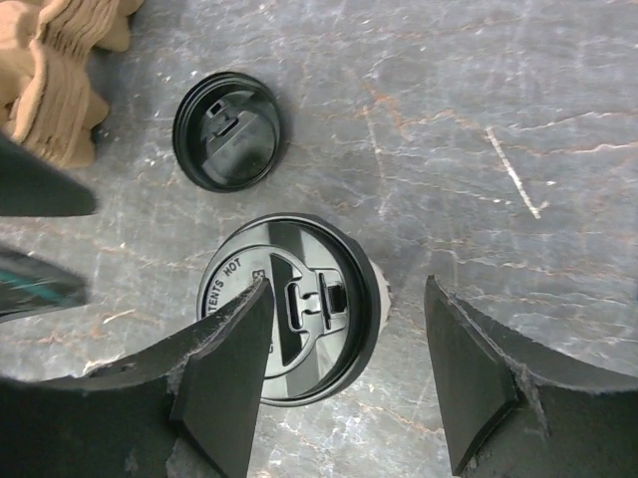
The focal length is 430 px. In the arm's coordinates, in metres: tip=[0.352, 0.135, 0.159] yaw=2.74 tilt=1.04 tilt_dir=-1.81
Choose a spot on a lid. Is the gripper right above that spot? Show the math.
Lid: at (288, 248)
Going straight down, the gripper lands at: (371, 290)
Error right in the image ≈ -0.036 m
Error up in the image ≈ 0.019 m
Image right, in the arm's axes = (cos(yaw), sin(yaw)) = (cos(2.74), sin(2.74)) = (-0.920, 0.391)
Image up, in the arm's axes = (-sin(yaw), cos(yaw)) = (-0.391, -0.920)
Move = error right × image right + error up × image up = -0.036 × (-0.920, 0.391) + 0.019 × (-0.391, -0.920) = (0.026, -0.032) m
Target = tip + move = (0.352, 0.135) + (0.026, -0.032) = (0.378, 0.103) m
Distance to move = √(0.026² + (-0.032)²) = 0.041 m
Lined up (within 0.02 m)? 0.041 ≥ 0.02, so no
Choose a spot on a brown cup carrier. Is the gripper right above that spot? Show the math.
Brown cup carrier: at (10, 64)
Going straight down, the gripper lands at: (371, 290)
Error right in the image ≈ -0.311 m
Error up in the image ≈ 0.184 m
Image right, in the arm's axes = (cos(yaw), sin(yaw)) = (cos(2.74), sin(2.74)) = (-0.920, 0.391)
Image up, in the arm's axes = (-sin(yaw), cos(yaw)) = (-0.391, -0.920)
Move = error right × image right + error up × image up = -0.311 × (-0.920, 0.391) + 0.184 × (-0.391, -0.920) = (0.214, -0.291) m
Target = tip + move = (0.352, 0.135) + (0.214, -0.291) = (0.566, -0.156) m
Distance to move = √(0.214² + (-0.291)²) = 0.361 m
Lined up (within 0.02 m)? 0.361 ≥ 0.02, so no
